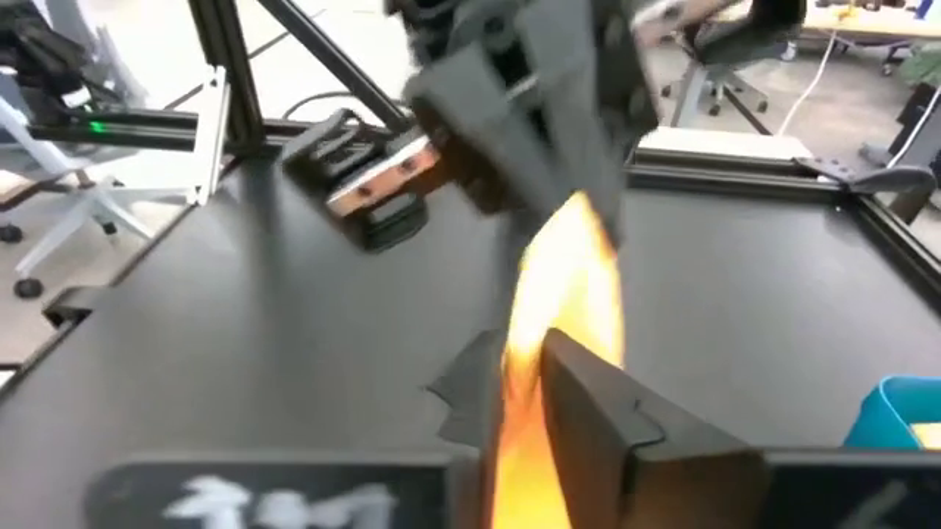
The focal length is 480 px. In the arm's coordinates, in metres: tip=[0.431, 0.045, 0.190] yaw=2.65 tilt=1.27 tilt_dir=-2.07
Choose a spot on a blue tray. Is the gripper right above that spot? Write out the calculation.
Blue tray: pixel (903, 401)
Spot straight below the gripper: (518, 348)
Gap right in the image ≈ 0.242 m
Gap up in the image ≈ 0.093 m (as if seen from straight overhead; perspective puts the point's pixel below the landing spot)
Image right, in the arm's axes = (cos(yaw), sin(yaw)) = (cos(2.65), sin(2.65)) = (-0.882, 0.472)
Image up, in the arm's axes = (-sin(yaw), cos(yaw)) = (-0.472, -0.882)
Move = gap right × image right + gap up × image up = 0.242 × (-0.882, 0.472) + 0.093 × (-0.472, -0.882) = (-0.257, 0.032) m
New position = tip + move = (0.431, 0.045) + (-0.257, 0.032) = (0.174, 0.077) m
Length of the move = √((-0.257)² + 0.032²) = 0.259 m
Lined up (within 0.02 m)? 0.259 ≥ 0.02, so no
